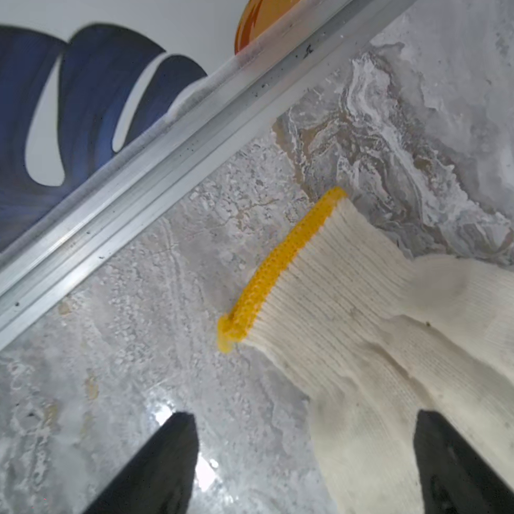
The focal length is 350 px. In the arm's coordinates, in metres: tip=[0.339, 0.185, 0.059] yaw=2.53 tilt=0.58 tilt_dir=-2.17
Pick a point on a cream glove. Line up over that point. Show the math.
Cream glove: pixel (390, 335)
Where the gripper would land: (310, 377)
Offset right in the image ≈ 0.035 m
Offset up in the image ≈ 0.016 m
Image right, in the arm's axes = (cos(yaw), sin(yaw)) = (cos(2.53), sin(2.53)) = (-0.819, 0.574)
Image up, in the arm's axes = (-sin(yaw), cos(yaw)) = (-0.574, -0.819)
Move = offset right × image right + offset up × image up = 0.035 × (-0.819, 0.574) + 0.016 × (-0.574, -0.819) = (-0.038, 0.007) m
Goal = tip + move = (0.339, 0.185) + (-0.038, 0.007) = (0.301, 0.192) m
Length of the move = √((-0.038)² + 0.007²) = 0.039 m
Already lined up (within 0.02 m)? 0.039 ≥ 0.02, so no
